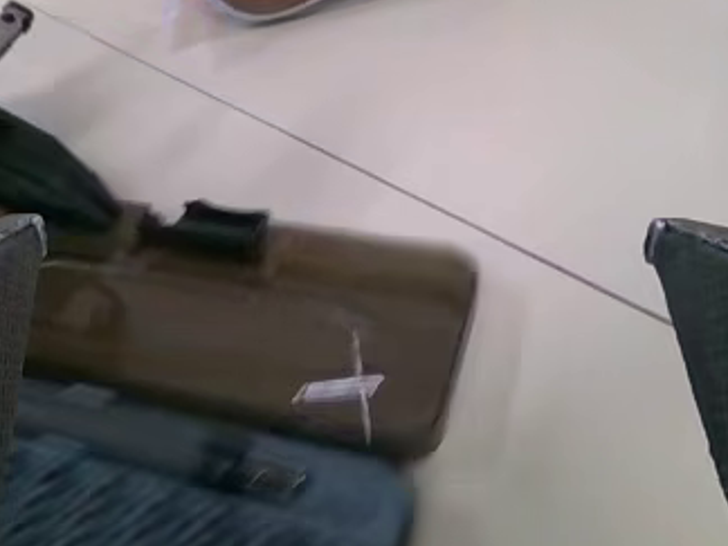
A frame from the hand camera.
**Question:** How far into the scene is pixel <261, 169>, counting from the camera (cm)?
**Answer:** 36.9 centimetres

**Question:** Tell me how far it is between pixel <214, 138> and pixel <142, 241>. In cm, please.
**Answer:** 8.3 centimetres

**Question:** Please identify which of pixel <214, 138> and pixel <569, 288> is nearest the camera.
**Answer:** pixel <569, 288>

**Question:** How far from the camera would you say pixel <556, 511> is (cm)?
**Answer:** 24.6 centimetres

**Question:** Depth check: is pixel <475, 475> in front of pixel <290, 313> from the camera's point of view? Answer yes or no.
**Answer:** yes

